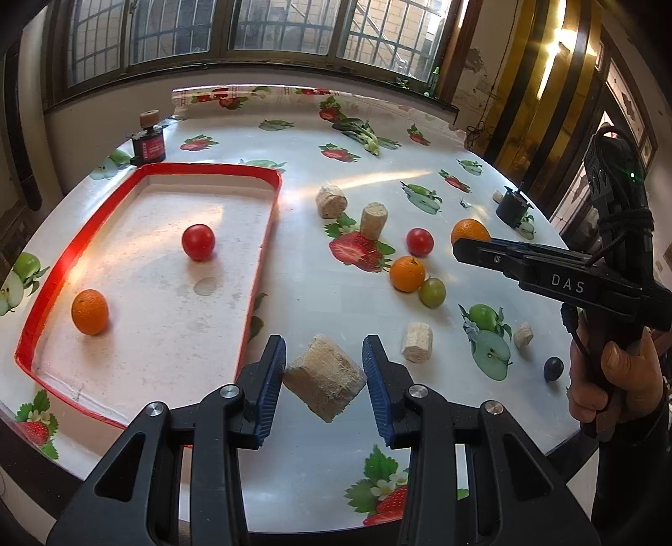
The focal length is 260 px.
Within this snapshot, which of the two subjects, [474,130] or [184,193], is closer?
[184,193]

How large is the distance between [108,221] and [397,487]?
370 mm

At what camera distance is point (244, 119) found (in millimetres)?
527

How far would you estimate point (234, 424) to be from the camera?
6.4 centimetres

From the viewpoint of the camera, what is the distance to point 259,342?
18.3 cm

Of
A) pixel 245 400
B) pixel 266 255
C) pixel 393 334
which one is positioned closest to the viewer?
pixel 245 400

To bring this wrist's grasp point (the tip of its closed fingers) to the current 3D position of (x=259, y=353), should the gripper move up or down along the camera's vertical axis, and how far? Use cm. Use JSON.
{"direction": "down", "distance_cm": 2.1}

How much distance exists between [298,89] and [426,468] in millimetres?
671

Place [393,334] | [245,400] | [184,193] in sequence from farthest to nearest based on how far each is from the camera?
[184,193] > [393,334] > [245,400]

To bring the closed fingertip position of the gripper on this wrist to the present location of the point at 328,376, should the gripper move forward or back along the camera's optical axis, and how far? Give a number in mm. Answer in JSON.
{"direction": "back", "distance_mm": 32}

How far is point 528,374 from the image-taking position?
0.647 ft

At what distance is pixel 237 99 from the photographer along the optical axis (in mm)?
524

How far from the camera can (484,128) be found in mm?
1203

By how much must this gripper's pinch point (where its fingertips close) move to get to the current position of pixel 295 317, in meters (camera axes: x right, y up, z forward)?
(-0.021, 0.001, 0.073)

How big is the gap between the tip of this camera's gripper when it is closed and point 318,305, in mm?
86

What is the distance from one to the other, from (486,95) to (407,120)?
106.8cm

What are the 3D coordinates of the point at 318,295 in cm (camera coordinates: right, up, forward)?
(-0.3, -1.7, 22.2)

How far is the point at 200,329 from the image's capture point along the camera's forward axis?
7.00 inches

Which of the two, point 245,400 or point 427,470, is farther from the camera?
point 245,400

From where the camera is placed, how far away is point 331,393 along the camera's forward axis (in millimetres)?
96

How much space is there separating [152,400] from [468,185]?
2.129ft

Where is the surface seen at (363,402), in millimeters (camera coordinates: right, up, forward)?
(28, -89, 166)

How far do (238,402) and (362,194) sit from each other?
0.333 metres

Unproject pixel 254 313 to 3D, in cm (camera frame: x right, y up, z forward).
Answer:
(-5.4, -3.0, 19.8)

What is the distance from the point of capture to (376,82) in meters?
1.068

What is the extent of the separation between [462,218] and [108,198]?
0.507 metres
